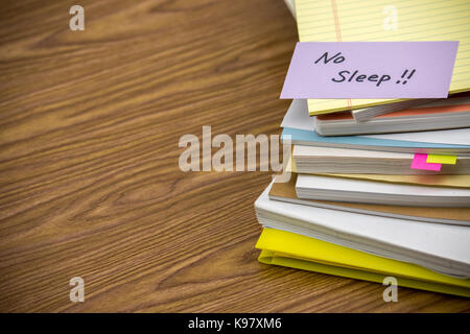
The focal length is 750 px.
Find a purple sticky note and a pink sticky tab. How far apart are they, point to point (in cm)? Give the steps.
Purple sticky note: pixel (371, 70), depth ≈ 52.3 cm
Pink sticky tab: pixel (423, 164), depth ≈ 50.0 cm
Gap across the image ≈ 7.3 cm
Depth gap = 52.3 − 50.0 = 2.3 cm
Distance = √(gap across the image² + depth gap²) = √(7.3² + 2.3²) = 7.7 cm
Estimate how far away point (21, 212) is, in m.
0.61
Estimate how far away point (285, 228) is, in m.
0.54
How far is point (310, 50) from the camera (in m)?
0.55
